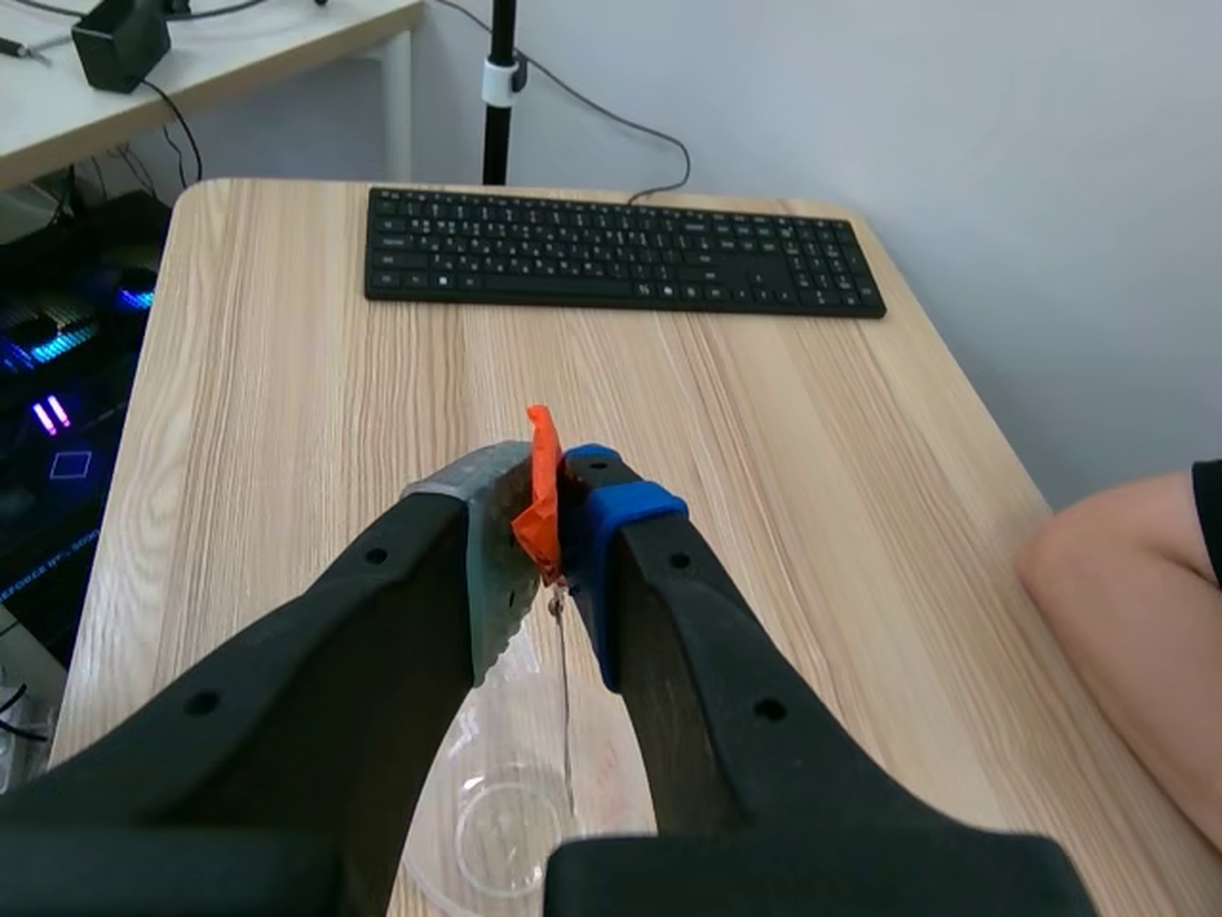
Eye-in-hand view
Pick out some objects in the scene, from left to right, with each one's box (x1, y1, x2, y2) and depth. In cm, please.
1. black power adapter: [73, 0, 172, 94], 59.1 cm
2. black keyboard: [365, 189, 886, 319], 55.4 cm
3. clear plastic cup: [405, 646, 655, 917], 34.5 cm
4. black metal pole: [483, 0, 517, 185], 66.2 cm

